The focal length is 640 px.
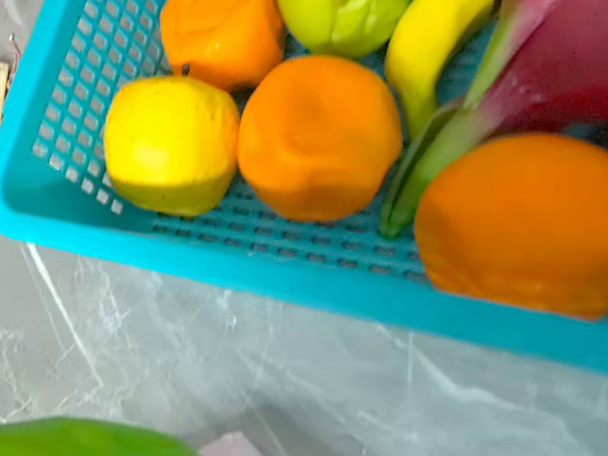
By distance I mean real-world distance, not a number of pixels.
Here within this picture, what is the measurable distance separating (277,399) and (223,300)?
58 mm

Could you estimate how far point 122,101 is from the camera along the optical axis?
1.089 ft

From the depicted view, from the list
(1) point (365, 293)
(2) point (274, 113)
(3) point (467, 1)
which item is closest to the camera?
(1) point (365, 293)

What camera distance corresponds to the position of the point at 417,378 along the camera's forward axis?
1.089 feet

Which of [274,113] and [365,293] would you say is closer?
[365,293]

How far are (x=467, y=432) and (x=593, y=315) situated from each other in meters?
0.067

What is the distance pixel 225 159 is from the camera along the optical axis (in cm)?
33.6

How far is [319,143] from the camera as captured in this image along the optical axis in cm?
31.1

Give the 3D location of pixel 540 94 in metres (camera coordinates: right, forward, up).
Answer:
(0.087, 0.316, 0.051)

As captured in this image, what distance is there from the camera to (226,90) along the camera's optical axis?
375 mm

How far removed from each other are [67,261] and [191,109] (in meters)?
0.137

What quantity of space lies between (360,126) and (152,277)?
14.2 centimetres

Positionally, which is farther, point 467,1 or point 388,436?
point 467,1

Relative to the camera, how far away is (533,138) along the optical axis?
0.304 metres

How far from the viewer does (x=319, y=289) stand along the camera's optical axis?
0.791 feet

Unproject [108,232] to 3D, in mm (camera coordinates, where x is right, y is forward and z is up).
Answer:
(-82, 266, -2)

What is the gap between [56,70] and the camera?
32.5cm

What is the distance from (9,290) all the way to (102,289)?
7.2cm

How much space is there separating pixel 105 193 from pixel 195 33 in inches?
3.98

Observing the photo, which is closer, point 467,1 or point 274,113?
point 274,113

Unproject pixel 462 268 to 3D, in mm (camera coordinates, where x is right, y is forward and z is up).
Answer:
(55, 292, -15)

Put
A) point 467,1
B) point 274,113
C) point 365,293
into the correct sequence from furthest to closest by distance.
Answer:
point 467,1 → point 274,113 → point 365,293

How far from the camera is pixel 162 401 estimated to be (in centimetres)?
34.7
